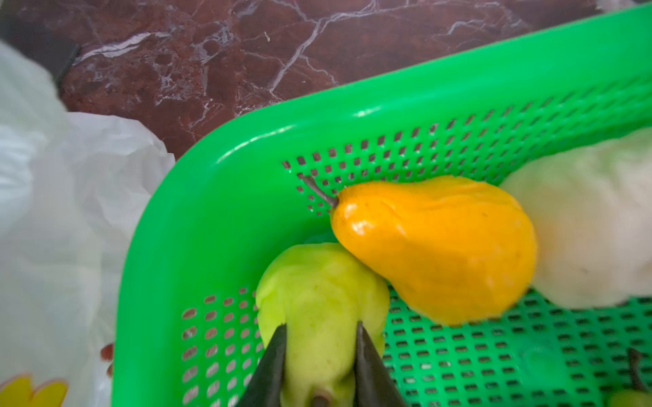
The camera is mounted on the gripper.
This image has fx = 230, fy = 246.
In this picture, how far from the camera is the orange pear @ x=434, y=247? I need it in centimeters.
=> 9.3 cm
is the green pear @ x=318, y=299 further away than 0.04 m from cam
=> yep
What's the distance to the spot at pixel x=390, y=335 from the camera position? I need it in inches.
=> 6.0 in
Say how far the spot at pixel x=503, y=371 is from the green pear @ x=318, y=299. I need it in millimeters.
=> 142 mm
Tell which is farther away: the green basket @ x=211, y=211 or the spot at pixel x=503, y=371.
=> the spot at pixel x=503, y=371
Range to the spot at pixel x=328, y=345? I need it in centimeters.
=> 7.5 cm
